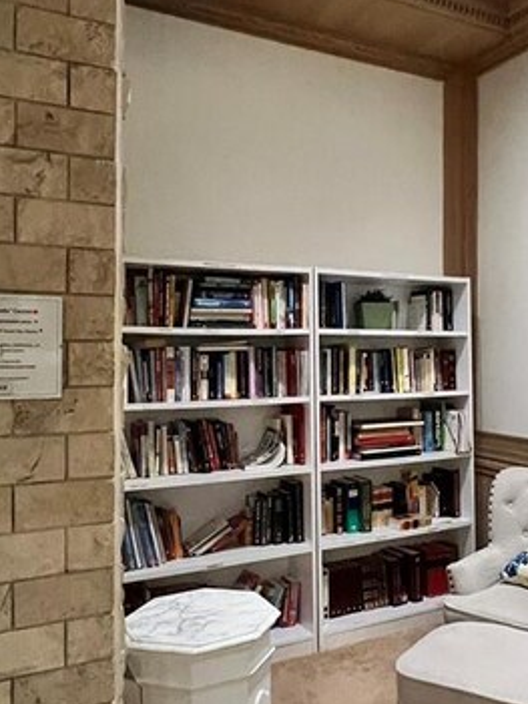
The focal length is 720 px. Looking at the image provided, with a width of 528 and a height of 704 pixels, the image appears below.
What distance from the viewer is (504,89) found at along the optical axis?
141 inches

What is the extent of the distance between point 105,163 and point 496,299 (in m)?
2.54

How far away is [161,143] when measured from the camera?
3.31 meters

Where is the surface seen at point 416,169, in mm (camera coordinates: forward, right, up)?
(3779, 846, 985)

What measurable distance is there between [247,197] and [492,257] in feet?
4.30

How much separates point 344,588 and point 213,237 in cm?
175

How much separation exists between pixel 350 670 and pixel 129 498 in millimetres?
1188

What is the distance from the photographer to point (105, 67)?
162cm

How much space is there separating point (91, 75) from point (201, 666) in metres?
1.42

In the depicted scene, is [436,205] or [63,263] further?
[436,205]

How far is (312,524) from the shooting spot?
324cm

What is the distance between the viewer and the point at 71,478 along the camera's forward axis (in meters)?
1.58

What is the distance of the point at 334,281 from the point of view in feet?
11.3

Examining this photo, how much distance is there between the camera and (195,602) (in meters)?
2.14

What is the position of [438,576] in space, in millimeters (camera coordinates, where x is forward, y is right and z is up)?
(3514, 899, -1131)

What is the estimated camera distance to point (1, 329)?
1.54m

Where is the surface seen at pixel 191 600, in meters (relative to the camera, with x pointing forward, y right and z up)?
(2.16, -0.19, -0.73)

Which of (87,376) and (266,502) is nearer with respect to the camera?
(87,376)

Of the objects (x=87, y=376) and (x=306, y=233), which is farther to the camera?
(x=306, y=233)

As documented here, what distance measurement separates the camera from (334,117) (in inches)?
142

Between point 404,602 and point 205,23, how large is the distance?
2.90 m
